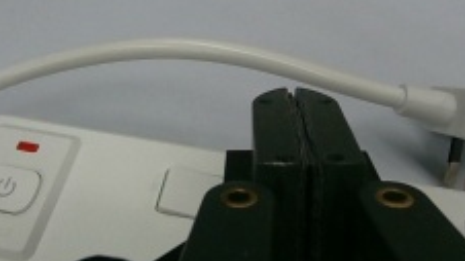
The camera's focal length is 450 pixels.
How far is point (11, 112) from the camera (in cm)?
17.4
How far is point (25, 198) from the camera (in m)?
0.127
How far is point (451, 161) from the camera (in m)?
0.154
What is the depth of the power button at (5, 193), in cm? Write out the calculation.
Real span ≈ 1.3 cm
Edges: (2, 212), (11, 168)
Apparent span = √((11 - 2)² + (212 - 168)²) = 45 px
Distance = focal length × real span / apparent span = 450 × 1.3 / 45 = 13.0 cm
